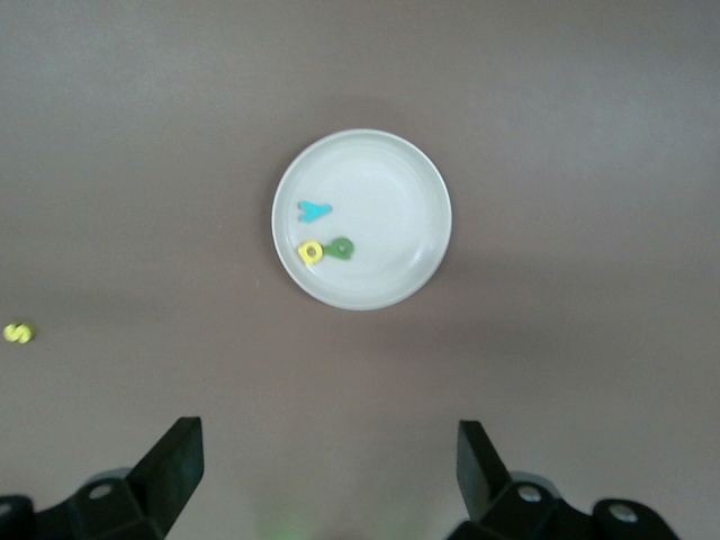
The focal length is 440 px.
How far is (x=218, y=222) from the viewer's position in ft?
1.599

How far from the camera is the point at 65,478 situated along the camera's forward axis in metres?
0.556

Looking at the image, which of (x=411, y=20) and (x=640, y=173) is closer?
(x=411, y=20)

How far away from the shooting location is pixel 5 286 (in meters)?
0.483

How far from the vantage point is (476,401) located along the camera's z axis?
1.905 ft

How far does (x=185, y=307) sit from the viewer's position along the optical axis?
51.0cm

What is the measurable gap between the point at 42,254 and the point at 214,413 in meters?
0.270

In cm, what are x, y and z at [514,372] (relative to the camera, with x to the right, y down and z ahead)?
(20.1, 13.4, 57.4)

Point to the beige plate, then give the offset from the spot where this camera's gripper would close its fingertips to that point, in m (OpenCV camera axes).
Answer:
(393, 215), offset (0.045, -0.124, 0.336)

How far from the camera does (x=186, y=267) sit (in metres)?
0.498

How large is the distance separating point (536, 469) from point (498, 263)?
31.9cm

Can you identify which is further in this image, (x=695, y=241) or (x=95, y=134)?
(x=695, y=241)

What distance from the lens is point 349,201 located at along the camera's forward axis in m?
0.491

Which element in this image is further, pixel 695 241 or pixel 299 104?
pixel 695 241

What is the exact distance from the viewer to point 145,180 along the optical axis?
1.535 ft

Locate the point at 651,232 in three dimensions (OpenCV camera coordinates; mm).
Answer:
(363, -50, 541)

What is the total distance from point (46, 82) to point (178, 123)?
0.130m

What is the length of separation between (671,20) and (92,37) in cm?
61.1
